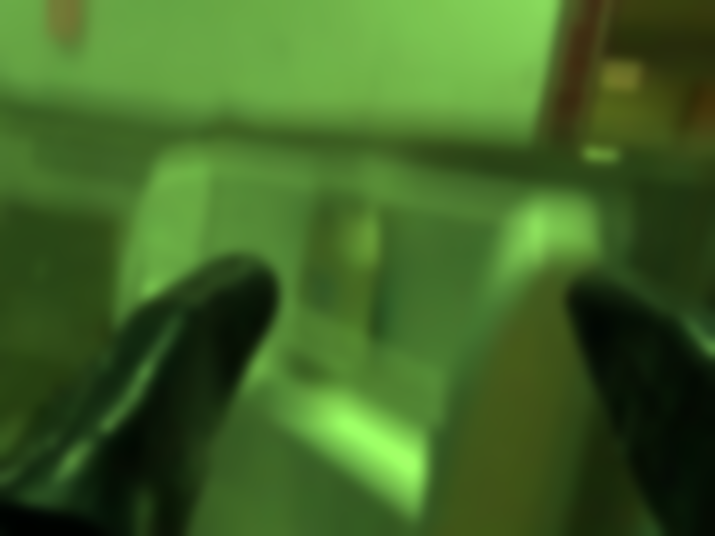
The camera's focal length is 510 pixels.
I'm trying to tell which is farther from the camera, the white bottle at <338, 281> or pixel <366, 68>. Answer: pixel <366, 68>
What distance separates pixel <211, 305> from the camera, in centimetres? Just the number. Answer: 7.8
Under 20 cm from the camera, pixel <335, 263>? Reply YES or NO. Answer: NO.
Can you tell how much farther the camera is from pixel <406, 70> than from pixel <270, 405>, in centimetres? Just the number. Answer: 61.6
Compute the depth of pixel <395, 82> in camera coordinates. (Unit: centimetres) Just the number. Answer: 89.2
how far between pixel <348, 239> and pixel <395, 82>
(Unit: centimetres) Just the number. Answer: 70.9
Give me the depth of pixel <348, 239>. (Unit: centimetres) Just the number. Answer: 25.8
